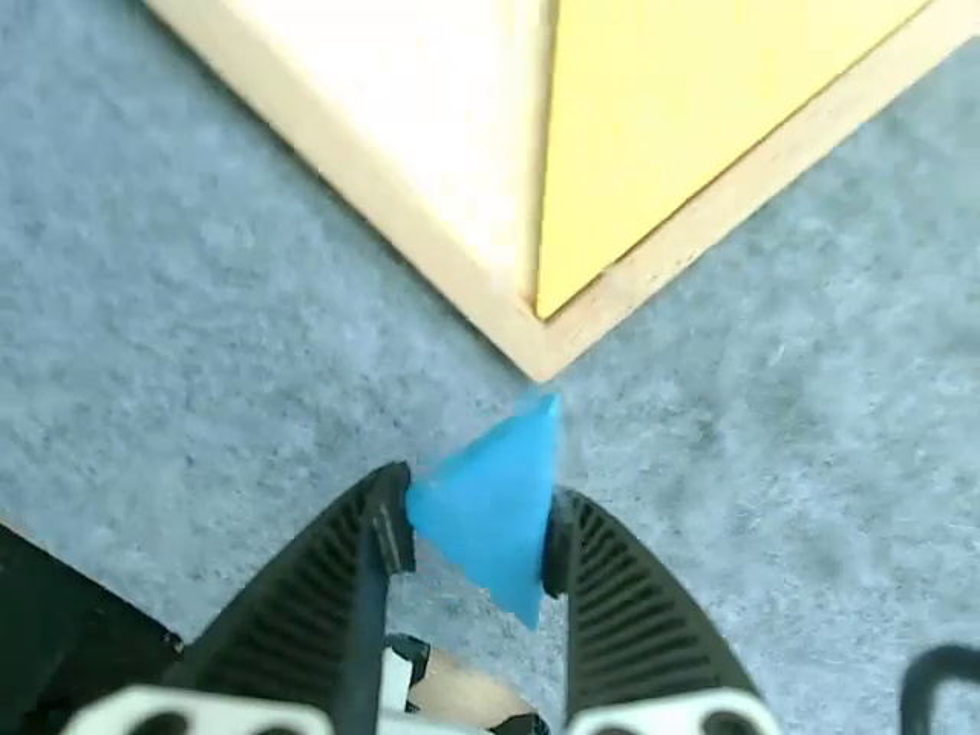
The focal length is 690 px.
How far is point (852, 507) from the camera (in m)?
0.165
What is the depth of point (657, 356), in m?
0.148
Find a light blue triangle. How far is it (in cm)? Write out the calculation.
Pixel: (481, 506)
Edge pixels: (407, 496), (549, 512)
Span in the image = sqrt((549 - 407)^2 + (512 - 496)^2) = 143 px
Real span: about 2.4 cm
Depth = focal length * real span / span in the image = 690 * 2.4 / 143 = 11.6 cm
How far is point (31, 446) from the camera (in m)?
0.163
